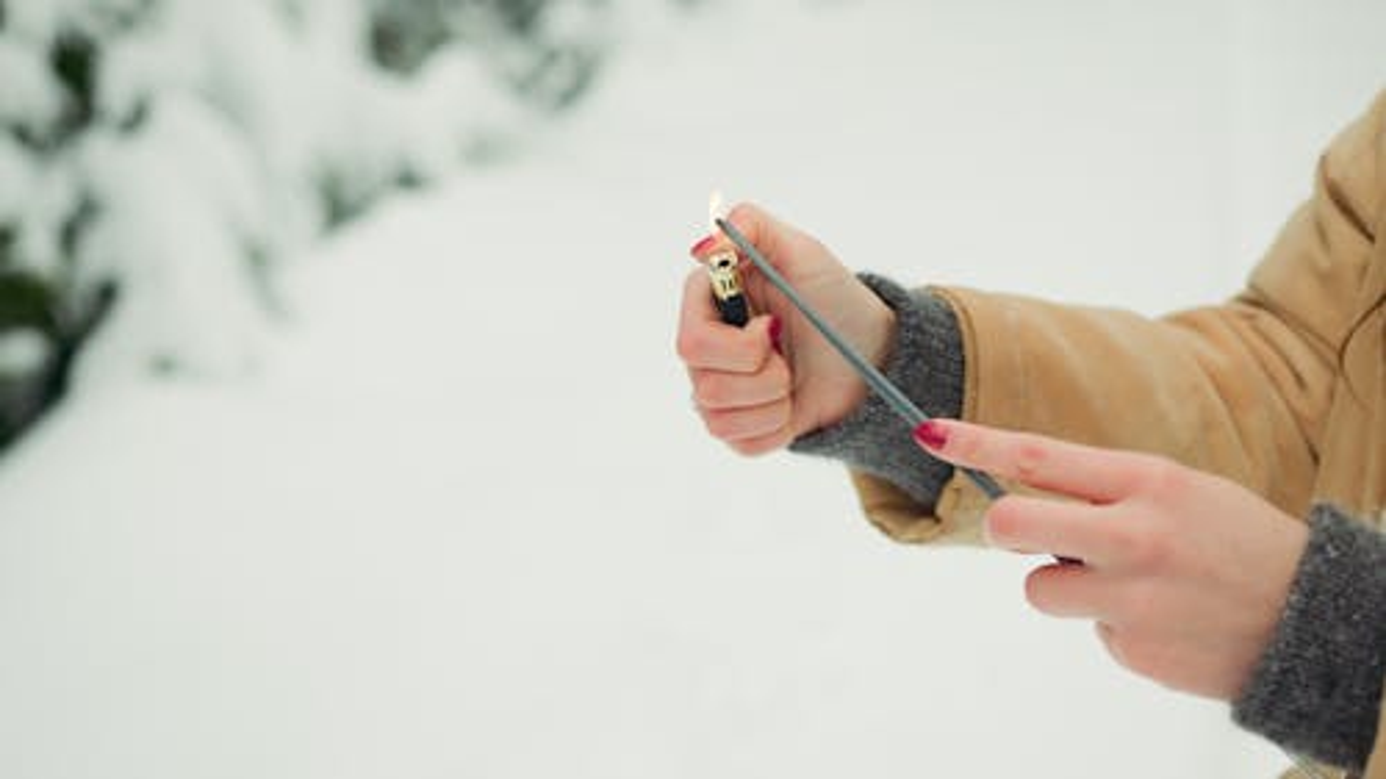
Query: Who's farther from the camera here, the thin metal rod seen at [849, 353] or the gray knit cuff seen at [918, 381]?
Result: the gray knit cuff
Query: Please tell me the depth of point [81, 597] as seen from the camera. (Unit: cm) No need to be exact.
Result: 95 centimeters
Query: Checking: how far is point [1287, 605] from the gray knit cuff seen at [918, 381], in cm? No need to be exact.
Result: 21 centimeters
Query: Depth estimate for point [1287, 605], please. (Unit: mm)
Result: 523 millimeters
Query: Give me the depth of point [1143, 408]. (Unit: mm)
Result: 729 millimeters
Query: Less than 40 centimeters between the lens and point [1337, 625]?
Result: no
